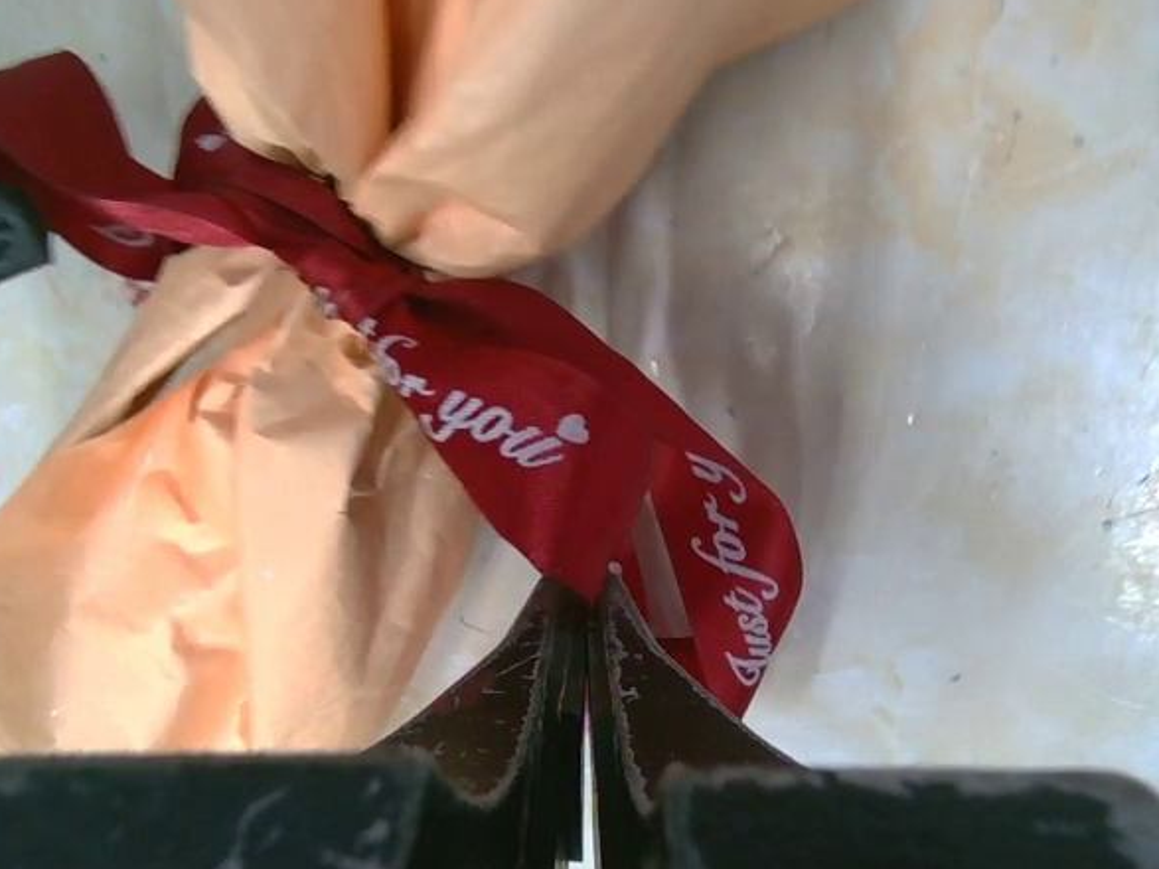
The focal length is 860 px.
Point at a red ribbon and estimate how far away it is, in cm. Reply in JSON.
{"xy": [561, 435], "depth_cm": 12.8}
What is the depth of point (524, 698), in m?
0.088
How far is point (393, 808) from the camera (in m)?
0.033
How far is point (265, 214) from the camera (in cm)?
12.8
